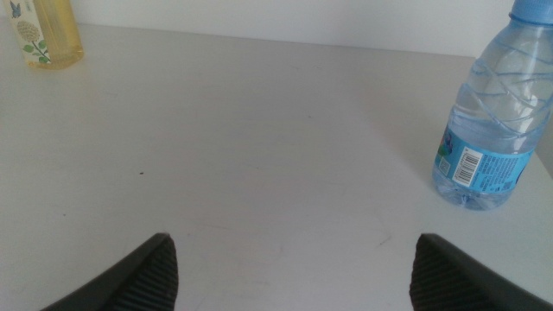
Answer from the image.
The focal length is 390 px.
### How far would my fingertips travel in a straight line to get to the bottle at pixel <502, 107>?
23.0 cm

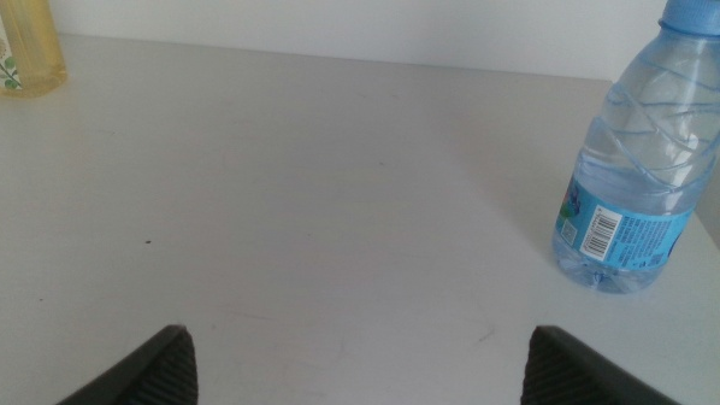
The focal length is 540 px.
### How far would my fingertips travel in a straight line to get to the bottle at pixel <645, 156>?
23.1 cm

